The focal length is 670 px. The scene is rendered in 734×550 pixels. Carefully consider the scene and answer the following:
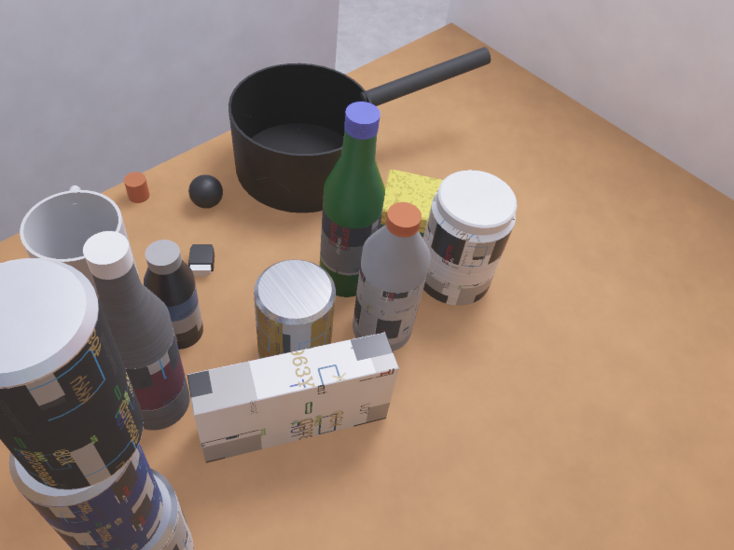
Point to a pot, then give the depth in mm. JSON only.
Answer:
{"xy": [309, 125], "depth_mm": 902}

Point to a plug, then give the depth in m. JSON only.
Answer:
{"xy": [201, 259], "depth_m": 0.731}

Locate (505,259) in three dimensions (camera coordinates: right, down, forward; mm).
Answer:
(164, -18, 792)

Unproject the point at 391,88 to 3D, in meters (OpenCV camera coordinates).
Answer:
(0.030, -0.229, 0.814)

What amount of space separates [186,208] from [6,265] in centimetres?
51.0

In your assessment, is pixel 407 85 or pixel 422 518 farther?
pixel 407 85

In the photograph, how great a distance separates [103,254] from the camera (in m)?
0.456

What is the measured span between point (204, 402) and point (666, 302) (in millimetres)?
539

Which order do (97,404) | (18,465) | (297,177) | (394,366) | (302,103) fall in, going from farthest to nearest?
1. (302,103)
2. (297,177)
3. (394,366)
4. (18,465)
5. (97,404)

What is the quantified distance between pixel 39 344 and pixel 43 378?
1.4 centimetres

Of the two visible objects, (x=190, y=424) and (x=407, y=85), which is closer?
(x=190, y=424)

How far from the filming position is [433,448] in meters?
0.638

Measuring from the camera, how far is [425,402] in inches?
26.28

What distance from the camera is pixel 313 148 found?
87.4 cm

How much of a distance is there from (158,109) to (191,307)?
0.642m

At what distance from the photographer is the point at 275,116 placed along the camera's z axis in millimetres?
882

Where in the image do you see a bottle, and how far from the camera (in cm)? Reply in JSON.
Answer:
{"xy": [352, 199], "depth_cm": 62.2}

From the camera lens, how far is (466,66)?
833mm

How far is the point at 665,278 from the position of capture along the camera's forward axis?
31.41 inches

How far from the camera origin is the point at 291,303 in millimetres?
592
